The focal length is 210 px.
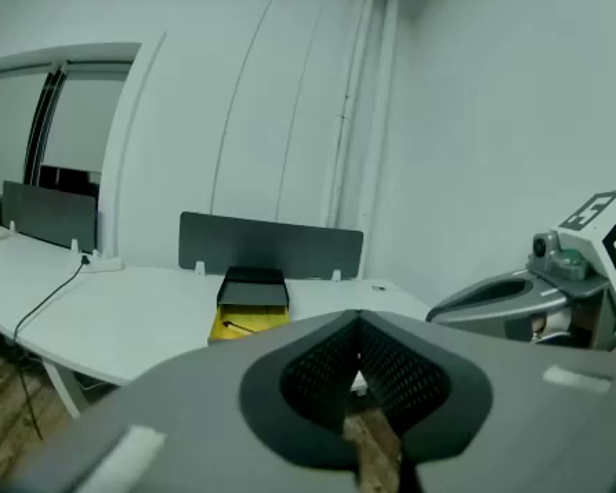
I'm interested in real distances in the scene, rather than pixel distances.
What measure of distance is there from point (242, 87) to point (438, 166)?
3.390 feet

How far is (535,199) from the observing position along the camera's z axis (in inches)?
15.84

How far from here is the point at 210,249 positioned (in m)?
0.864

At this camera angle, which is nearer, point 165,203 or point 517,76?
point 517,76

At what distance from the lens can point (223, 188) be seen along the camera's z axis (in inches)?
36.79

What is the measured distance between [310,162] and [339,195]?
22.2cm

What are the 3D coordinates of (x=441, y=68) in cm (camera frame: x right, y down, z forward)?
(69.4, -97.4, 72.4)

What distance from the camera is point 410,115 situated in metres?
0.984

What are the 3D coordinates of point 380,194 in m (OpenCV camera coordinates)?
(0.398, -0.288, 1.079)

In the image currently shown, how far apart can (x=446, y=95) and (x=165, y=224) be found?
150.7 cm

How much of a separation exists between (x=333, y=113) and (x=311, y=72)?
0.854 ft

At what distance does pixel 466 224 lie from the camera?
671 mm

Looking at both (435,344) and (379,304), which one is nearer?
(435,344)

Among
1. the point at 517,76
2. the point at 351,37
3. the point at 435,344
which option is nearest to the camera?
the point at 435,344

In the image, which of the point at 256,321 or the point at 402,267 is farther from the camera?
the point at 402,267

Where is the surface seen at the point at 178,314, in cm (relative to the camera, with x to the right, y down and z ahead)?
(-37.5, 20.1, 58.6)

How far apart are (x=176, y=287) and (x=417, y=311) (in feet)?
2.975

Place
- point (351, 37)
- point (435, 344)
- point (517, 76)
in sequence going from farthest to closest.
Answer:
point (351, 37), point (517, 76), point (435, 344)

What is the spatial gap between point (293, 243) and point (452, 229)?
27.09 inches

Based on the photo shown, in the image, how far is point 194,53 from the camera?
0.736 metres

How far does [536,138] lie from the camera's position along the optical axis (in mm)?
363

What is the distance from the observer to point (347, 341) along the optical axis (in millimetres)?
103

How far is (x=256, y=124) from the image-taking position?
35.16 inches
